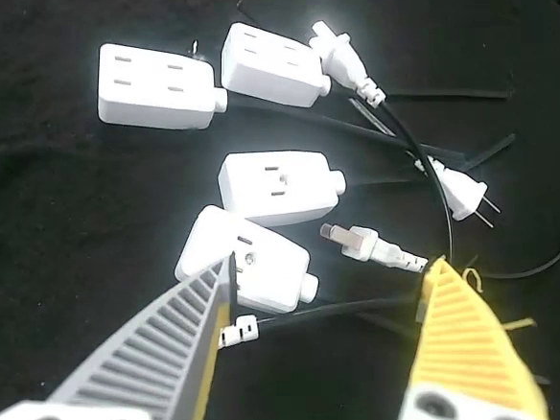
Measure the straight-line distance from the spot at pixel [210, 57] to the spot at pixel [210, 218]. (in mm) Roughly is fine. 97 mm
Less than 400 mm from the camera: is that where the spot at pixel [189, 160] is? Return a boolean. true
How far is the spot at pixel [385, 261] away from the spot at pixel [189, 160] (mm)? Roughly is fine. 100 mm
Tell me how far into the scene the spot at pixel [210, 218] sits, measured from the camera. (in mm) Roughly is fine. 172 mm
